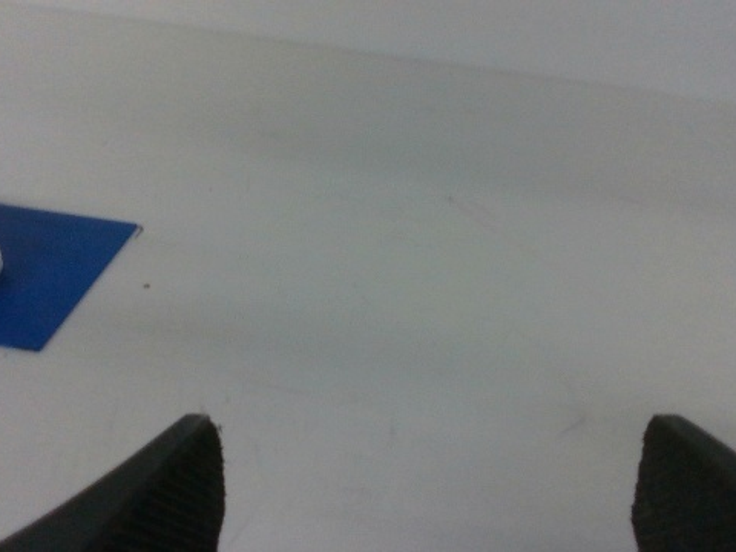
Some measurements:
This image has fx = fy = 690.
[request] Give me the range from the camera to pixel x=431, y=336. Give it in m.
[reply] The camera is 0.328 m from pixel x=431, y=336.
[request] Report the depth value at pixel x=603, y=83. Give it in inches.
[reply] Maybe 23.2 in.
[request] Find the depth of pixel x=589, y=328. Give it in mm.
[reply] About 338 mm from the camera.
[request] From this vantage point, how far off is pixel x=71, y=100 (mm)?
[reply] 503 mm.
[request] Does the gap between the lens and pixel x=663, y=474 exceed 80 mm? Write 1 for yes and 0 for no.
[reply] 1
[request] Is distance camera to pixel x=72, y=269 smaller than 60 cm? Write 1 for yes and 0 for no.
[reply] 1
